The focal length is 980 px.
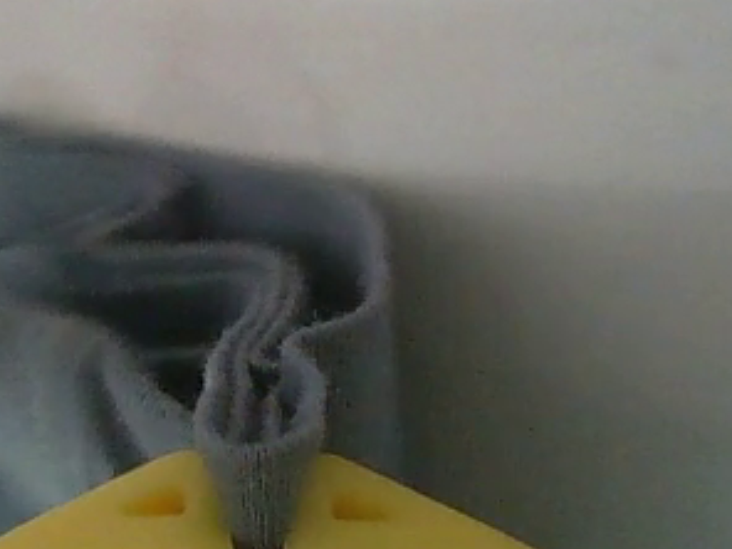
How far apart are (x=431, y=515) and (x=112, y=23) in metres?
0.11

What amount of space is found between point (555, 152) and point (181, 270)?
0.06 metres

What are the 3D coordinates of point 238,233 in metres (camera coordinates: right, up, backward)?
(-0.019, 0.006, -0.145)

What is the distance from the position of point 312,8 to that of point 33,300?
0.06 m

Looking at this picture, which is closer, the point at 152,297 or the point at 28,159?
the point at 152,297

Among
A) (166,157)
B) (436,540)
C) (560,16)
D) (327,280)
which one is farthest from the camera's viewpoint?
(166,157)

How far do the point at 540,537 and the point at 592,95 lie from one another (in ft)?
0.19

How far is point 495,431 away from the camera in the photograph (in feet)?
0.43

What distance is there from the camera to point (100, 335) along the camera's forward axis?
0.437ft

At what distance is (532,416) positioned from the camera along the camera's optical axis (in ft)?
0.42

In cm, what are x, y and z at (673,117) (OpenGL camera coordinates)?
(3.4, 1.7, -11.0)

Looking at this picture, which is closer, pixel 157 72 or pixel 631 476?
pixel 631 476

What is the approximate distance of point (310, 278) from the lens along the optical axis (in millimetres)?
137

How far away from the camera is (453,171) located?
0.417 ft

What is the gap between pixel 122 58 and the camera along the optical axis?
158mm

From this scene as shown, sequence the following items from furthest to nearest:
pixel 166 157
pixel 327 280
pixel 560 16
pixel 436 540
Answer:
1. pixel 166 157
2. pixel 327 280
3. pixel 560 16
4. pixel 436 540

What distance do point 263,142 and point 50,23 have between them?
0.175 ft

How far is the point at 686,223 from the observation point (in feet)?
0.37

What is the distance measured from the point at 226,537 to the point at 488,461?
0.06m

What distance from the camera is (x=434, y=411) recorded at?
0.14 m

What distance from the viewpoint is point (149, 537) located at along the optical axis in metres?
0.08

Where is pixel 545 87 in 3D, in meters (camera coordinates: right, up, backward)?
(0.021, 0.022, -0.117)

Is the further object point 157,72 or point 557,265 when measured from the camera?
point 157,72
